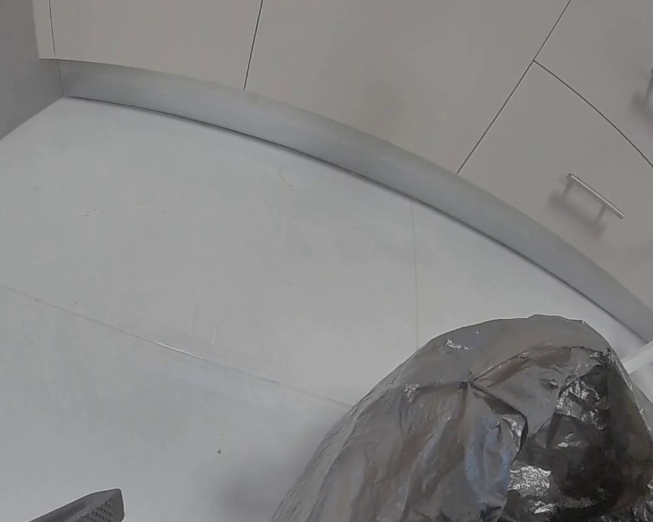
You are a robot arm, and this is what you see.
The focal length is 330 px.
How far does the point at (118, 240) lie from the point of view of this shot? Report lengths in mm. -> 377 mm
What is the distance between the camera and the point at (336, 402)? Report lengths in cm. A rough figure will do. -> 34 cm
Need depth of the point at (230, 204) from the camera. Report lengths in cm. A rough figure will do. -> 49 cm
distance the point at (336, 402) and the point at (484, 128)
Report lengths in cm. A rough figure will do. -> 47 cm
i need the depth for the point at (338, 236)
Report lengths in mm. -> 526 mm
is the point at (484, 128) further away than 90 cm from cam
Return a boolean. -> false
